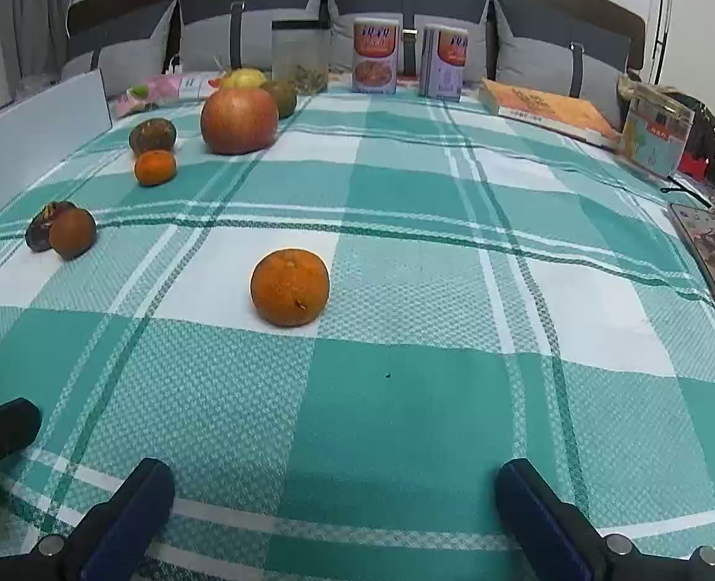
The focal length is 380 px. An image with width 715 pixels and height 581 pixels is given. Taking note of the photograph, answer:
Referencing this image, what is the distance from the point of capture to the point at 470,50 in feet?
3.689

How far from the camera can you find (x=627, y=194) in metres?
0.317

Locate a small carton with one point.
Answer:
(657,131)

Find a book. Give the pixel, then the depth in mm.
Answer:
(550,106), 494 mm

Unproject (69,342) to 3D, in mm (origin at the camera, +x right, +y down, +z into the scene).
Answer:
(-132, 19, 138)

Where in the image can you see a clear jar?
(300,57)

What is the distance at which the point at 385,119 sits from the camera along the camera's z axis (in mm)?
399

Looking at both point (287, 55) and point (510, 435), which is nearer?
point (510, 435)

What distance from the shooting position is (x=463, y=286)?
0.178m

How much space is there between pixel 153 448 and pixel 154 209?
0.583ft

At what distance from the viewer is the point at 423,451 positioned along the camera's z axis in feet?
0.369

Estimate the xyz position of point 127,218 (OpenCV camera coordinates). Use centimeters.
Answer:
(-15.3, -5.4, 22.1)

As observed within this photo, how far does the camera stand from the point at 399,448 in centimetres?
11.3

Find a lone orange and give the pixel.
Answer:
(290, 287)

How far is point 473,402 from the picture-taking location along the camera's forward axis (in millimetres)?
127

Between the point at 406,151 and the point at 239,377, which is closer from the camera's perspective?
the point at 239,377

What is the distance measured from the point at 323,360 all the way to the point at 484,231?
0.442 ft

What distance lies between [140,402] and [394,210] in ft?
0.571

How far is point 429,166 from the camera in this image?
291 mm

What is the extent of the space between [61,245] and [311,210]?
15.7cm
